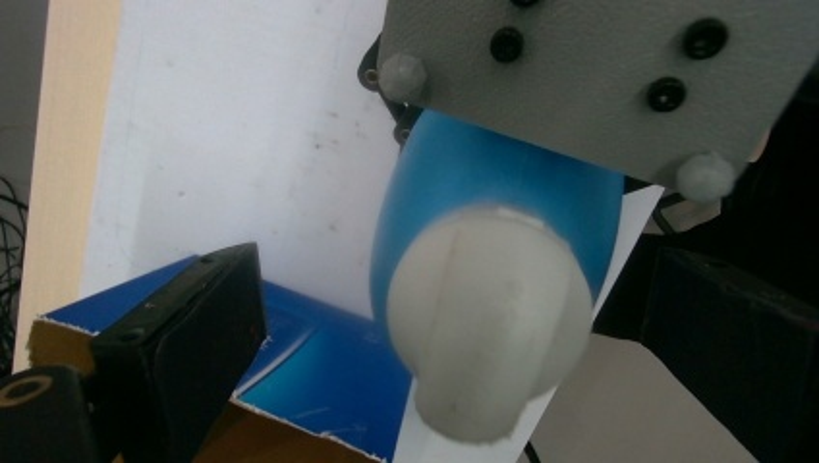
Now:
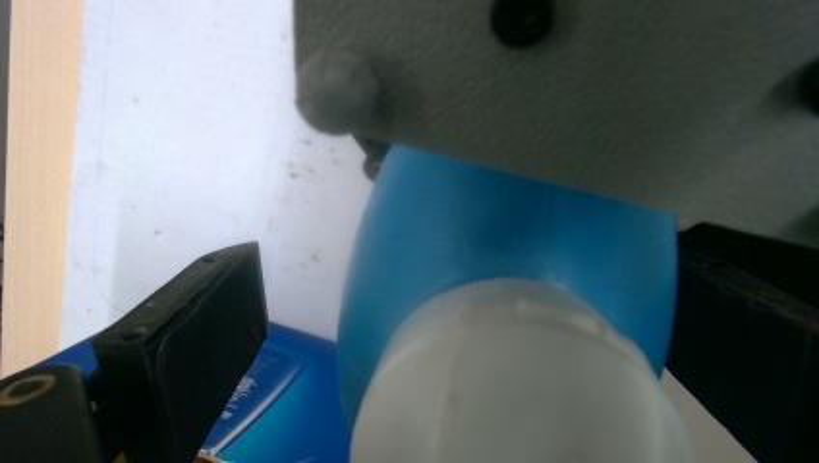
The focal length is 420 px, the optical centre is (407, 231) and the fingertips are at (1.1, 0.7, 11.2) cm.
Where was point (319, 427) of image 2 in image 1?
[332, 383]
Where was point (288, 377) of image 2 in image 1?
[303, 337]
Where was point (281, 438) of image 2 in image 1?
[296, 389]
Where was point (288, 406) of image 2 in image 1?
[303, 362]
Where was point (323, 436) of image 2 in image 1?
[336, 392]
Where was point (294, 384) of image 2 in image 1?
[308, 344]
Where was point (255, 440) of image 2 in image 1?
[274, 388]
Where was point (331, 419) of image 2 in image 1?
[343, 378]
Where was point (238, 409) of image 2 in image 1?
[257, 360]
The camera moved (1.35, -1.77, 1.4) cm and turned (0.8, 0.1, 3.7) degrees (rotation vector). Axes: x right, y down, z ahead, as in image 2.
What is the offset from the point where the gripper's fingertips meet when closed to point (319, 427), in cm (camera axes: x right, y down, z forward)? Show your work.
Same point in image 1: (332, 383)
Lens distortion: small
Corrected for the turn = (332, 383) rotated by (-0.8, -0.1, -3.7) degrees = (341, 394)
Disparity in y = 394 − 427 = -33 px
Pixels from centre = 394 − 231 = 163 px
Depth = (focal length × move down − pixels from centre × move ahead) ÷ disparity = (420 × (-1.77) − 163 × 1.4) ÷ (-33) = (-743.4 − 228.2) ÷ (-33) = -971.6 ÷ (-33) = 29.4 cm
Right of the camera ≈ -6.2 cm
Down from the camera ≈ 13.9 cm
From the fingertips = (right, down, depth) − fingertips = (-6.2, 13.9, 29.4) − (1.1, 0.7, 11.2) = (-7.3, 13.2, 18.2) cm
Would closing now pinch that exact spot? no
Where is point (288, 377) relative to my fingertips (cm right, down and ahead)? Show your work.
Same point in image 1: (303, 337)
Lens distortion: small
Corrected for the turn = (303, 337) rotated by (-0.8, -0.1, -3.7) degrees = (309, 350)
Disparity in y = 350 − 377 = -27 px
Pixels from centre = 350 − 231 = 119 px
Depth = (focal length × move down − pixels from centre × move ahead) ÷ disparity = (420 × (-1.77) − 119 × 1.4) ÷ (-27) = (-743.4 − 166.6) ÷ (-27) = -910 ÷ (-27) = 33.7 cm
Right of the camera = (x − centre x) × depth ÷ focal length = (288 − 407) × 33.7 ÷ 420 = -9.5 cm
Down from the camera = (y − centre y) × depth ÷ focal length = (377 − 231) × 33.7 ÷ 420 = 11.7 cm
From the fingertips = (right, down, depth) − fingertips = (-9.5, 11.7, 33.7) − (1.1, 0.7, 11.2) = (-10.6, 11.0, 22.5) cm
Would closing now pinch that exact spot? no
